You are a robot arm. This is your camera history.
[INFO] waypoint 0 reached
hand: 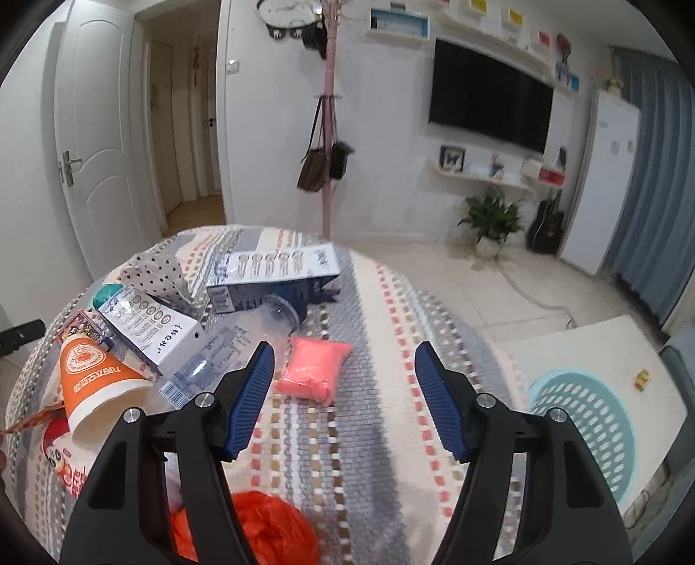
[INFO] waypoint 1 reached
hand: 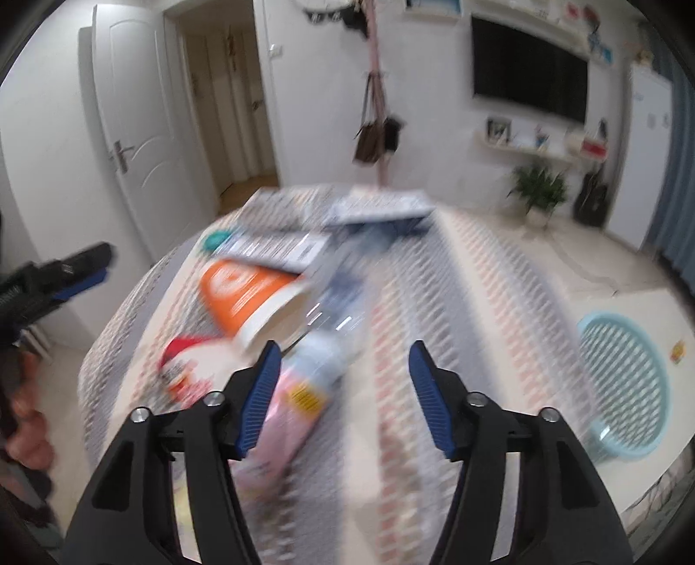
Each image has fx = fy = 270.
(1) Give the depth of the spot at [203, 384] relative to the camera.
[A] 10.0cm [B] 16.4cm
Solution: B
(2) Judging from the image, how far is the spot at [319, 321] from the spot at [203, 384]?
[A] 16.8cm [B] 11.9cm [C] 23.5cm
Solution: B
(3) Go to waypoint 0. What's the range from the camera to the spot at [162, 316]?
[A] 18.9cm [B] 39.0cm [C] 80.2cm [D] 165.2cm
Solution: A
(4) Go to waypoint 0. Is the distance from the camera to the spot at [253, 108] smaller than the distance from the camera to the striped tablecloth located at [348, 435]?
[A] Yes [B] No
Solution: B
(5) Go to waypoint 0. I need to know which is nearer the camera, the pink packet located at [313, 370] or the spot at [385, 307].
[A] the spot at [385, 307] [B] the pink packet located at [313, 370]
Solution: B
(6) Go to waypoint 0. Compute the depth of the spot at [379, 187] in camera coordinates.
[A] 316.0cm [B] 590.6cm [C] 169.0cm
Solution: C
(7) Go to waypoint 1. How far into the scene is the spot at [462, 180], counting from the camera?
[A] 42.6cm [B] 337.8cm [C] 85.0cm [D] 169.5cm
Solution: D
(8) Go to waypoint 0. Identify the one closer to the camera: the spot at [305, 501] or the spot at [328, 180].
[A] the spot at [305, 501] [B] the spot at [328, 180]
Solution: A
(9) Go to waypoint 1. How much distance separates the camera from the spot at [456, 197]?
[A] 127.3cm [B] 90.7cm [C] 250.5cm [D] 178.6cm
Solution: D
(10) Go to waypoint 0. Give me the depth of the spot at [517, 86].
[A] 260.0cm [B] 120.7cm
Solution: B
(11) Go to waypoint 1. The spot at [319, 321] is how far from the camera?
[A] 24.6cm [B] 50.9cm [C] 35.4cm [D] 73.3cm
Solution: A
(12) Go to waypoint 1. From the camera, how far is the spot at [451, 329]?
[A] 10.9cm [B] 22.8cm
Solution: B
